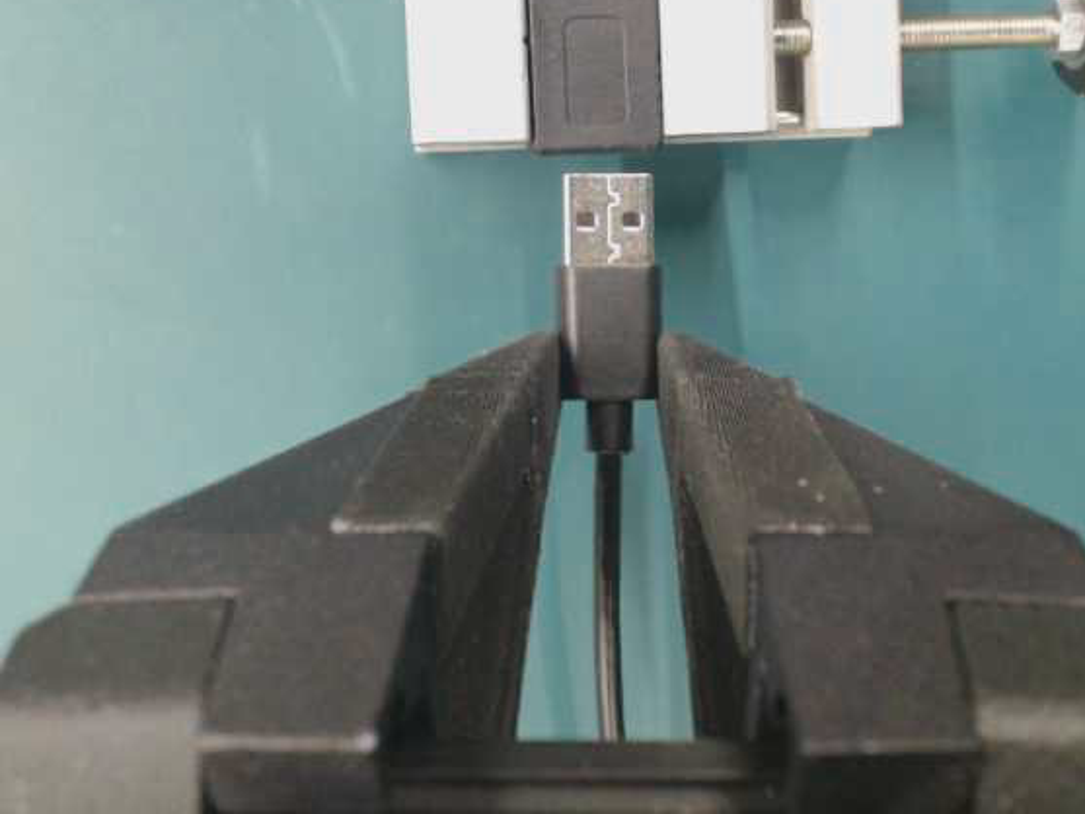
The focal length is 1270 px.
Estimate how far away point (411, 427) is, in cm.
11.5
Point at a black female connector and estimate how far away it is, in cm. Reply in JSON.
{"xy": [595, 47], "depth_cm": 16.5}
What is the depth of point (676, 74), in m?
0.165
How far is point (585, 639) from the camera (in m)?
0.191
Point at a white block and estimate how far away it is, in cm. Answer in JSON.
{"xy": [468, 47], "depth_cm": 16.2}
